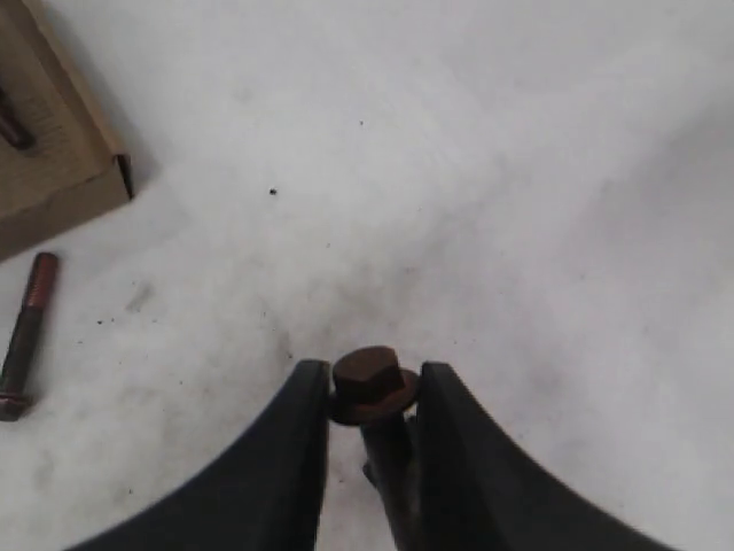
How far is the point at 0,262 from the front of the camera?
0.793 feet

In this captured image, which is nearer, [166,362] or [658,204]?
[166,362]

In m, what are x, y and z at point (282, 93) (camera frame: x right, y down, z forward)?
(-0.044, -0.082, 0.294)

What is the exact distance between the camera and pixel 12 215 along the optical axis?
21.8cm

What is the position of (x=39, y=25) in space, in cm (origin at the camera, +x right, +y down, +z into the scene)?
(-13.8, -9.4, 24.0)

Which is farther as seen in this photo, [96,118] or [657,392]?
[657,392]

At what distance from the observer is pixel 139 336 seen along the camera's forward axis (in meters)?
0.25

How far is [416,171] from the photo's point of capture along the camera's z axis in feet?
0.97

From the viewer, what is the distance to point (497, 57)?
1.077 ft

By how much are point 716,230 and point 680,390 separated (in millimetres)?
97

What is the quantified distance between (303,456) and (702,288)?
0.968 feet

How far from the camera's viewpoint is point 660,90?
344 millimetres

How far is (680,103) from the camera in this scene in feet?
1.13

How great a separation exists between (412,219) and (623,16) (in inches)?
7.90

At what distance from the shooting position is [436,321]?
0.27 meters

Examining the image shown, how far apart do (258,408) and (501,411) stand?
112 mm

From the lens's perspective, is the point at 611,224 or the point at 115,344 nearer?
the point at 115,344

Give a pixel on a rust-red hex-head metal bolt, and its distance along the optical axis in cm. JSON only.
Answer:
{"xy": [374, 390], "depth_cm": 10.6}
